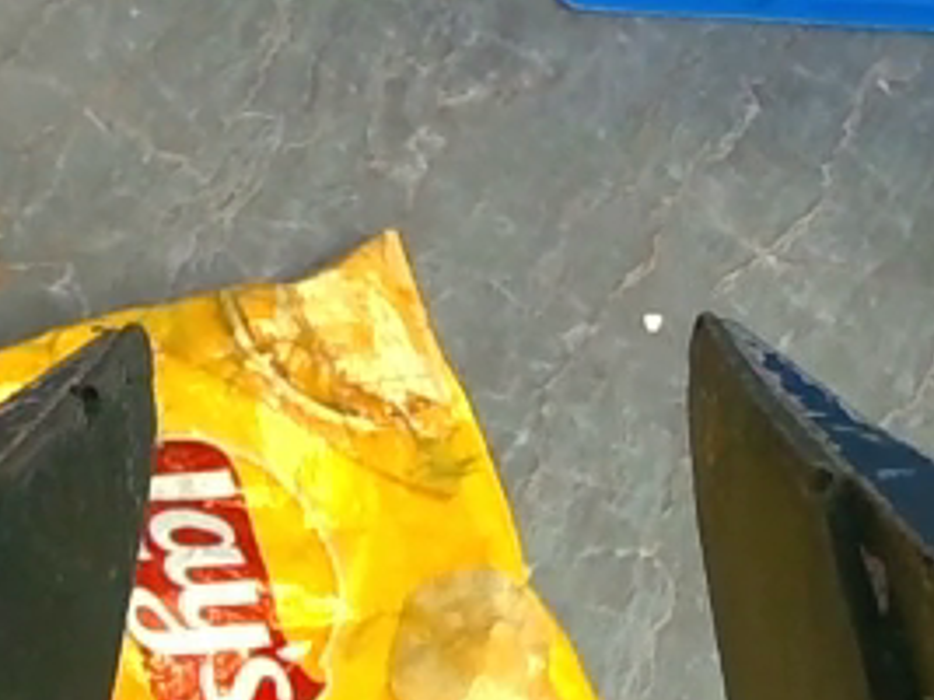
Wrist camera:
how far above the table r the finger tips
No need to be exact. About 264 mm.
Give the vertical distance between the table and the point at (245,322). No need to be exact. About 17 mm.
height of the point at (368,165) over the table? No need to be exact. About 0 mm.
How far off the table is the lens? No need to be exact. About 401 mm.
